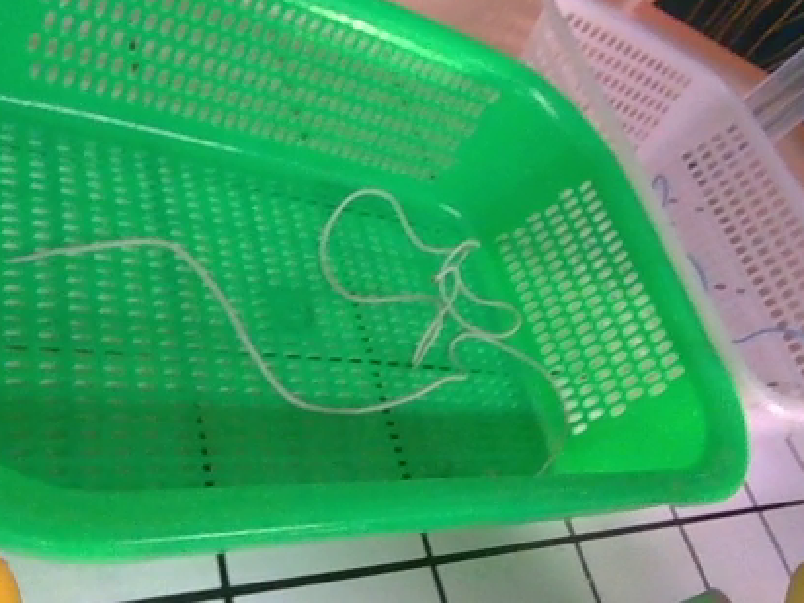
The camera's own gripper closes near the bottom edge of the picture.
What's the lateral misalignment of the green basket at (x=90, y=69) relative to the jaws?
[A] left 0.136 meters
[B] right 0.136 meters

[A] left 0.136 meters

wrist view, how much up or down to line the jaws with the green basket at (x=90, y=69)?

Up 0.020 meters

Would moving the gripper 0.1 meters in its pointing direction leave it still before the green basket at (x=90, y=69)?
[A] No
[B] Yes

[B] Yes

